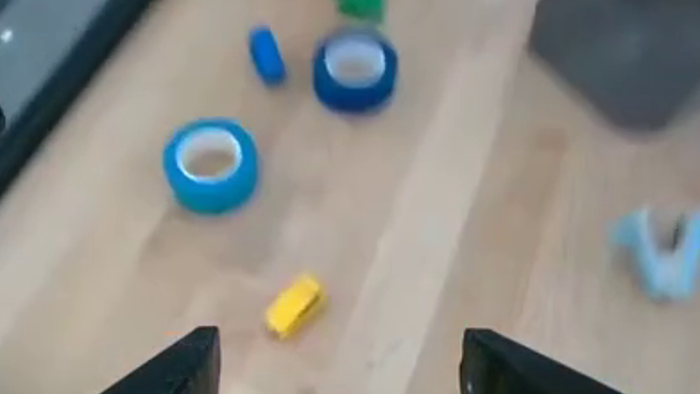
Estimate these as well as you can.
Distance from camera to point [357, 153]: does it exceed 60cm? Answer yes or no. No
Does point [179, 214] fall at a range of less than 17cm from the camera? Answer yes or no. No
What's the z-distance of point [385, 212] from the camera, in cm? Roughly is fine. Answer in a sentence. The camera sees point [385, 212] at a depth of 39cm.
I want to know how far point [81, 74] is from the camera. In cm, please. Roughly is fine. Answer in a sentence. The distance between the lens and point [81, 74] is 43cm.
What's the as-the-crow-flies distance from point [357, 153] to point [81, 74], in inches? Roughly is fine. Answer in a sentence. The direct distance between point [357, 153] and point [81, 74] works out to 9in.
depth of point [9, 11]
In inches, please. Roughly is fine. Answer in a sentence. Seen from the camera, point [9, 11] lies at a depth of 68in.
